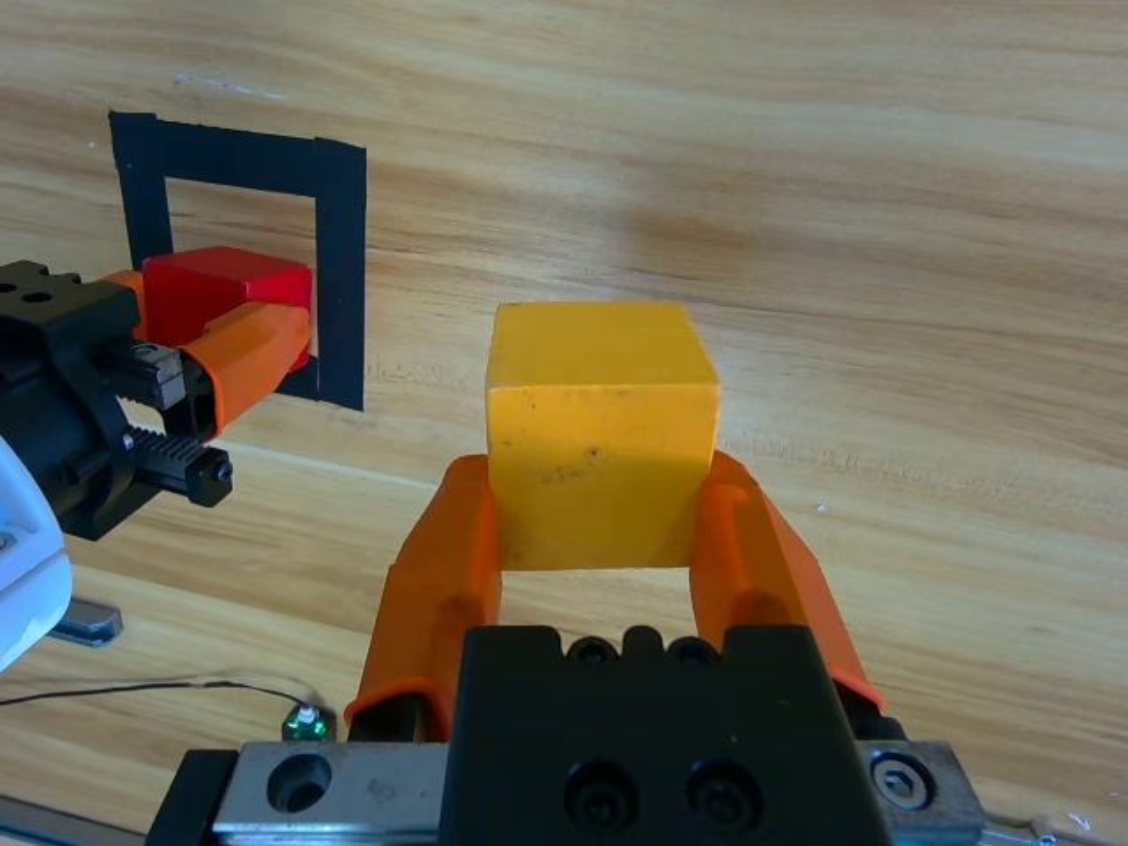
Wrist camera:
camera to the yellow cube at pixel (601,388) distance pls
11.8 centimetres.

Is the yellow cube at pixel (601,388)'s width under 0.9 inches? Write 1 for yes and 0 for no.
0

